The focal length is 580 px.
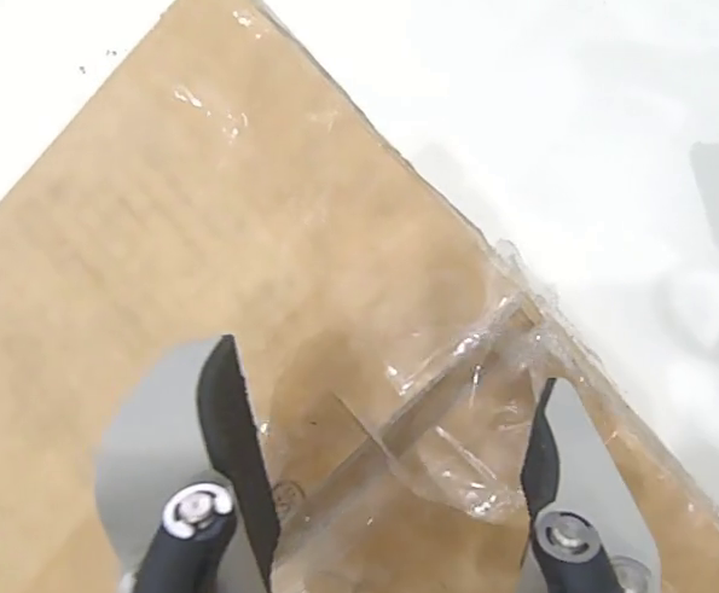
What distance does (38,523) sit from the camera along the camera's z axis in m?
0.153

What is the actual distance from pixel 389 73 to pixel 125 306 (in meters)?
0.224

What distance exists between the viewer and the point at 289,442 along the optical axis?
0.140m

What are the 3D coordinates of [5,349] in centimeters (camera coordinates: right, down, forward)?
(-9.9, 1.5, 16.3)

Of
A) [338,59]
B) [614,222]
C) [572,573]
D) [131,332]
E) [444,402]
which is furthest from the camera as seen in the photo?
[338,59]

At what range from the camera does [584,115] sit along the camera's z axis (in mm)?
302

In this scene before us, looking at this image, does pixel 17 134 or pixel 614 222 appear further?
pixel 17 134

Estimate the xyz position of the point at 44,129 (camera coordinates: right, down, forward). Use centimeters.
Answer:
(-19.1, -10.0, 37.2)

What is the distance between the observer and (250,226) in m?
0.151

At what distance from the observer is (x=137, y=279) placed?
0.157 m

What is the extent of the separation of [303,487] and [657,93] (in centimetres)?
27.1

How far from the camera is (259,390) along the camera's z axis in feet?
0.474

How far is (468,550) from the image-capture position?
12.8 centimetres

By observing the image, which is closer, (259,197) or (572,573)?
(572,573)

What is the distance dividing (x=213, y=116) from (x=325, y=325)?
0.063 metres

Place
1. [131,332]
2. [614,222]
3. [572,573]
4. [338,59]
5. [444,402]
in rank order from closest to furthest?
[572,573] < [444,402] < [131,332] < [614,222] < [338,59]

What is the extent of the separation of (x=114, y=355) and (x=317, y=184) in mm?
70

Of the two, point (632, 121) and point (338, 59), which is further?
point (338, 59)

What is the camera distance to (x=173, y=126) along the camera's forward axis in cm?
16.1

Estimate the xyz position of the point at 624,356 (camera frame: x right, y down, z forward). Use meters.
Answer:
(0.131, 0.029, 0.278)

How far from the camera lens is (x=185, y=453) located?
0.091 meters

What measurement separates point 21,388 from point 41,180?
0.058 metres
